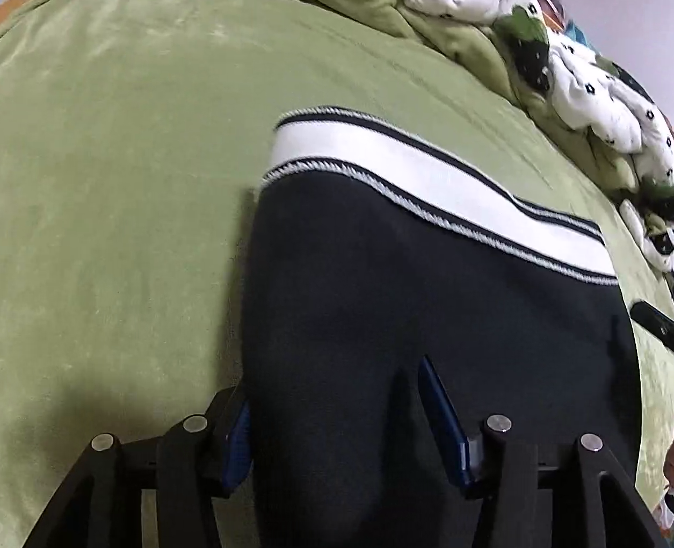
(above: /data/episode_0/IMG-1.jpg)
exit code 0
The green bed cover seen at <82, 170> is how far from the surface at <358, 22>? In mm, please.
548
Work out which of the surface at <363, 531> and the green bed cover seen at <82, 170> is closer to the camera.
surface at <363, 531>
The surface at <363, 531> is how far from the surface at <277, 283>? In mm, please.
96
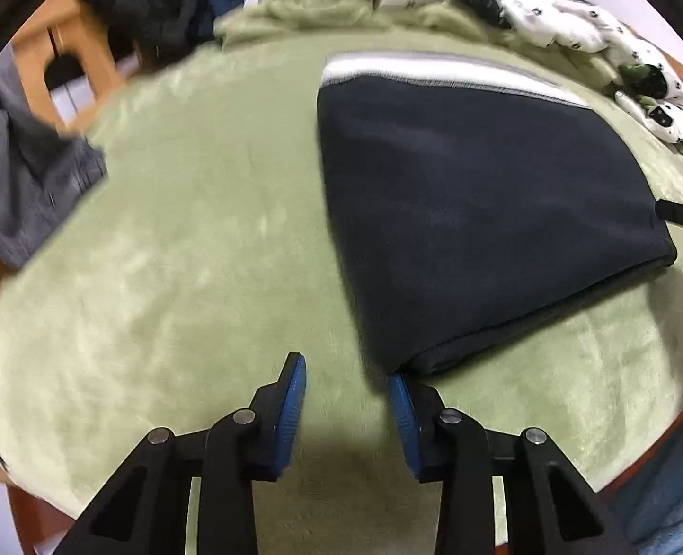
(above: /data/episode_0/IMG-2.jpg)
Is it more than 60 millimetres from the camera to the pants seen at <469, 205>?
yes
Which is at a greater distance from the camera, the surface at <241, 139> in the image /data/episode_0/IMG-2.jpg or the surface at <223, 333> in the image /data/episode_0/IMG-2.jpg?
surface at <241, 139> in the image /data/episode_0/IMG-2.jpg
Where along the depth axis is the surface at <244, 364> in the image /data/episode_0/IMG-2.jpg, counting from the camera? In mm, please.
129
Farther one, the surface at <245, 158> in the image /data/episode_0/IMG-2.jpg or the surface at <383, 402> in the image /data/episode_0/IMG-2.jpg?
surface at <245, 158> in the image /data/episode_0/IMG-2.jpg
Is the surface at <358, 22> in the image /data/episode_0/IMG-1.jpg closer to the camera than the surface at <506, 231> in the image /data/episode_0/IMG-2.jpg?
no
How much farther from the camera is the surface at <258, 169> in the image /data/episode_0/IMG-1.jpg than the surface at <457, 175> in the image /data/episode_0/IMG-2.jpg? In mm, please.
71
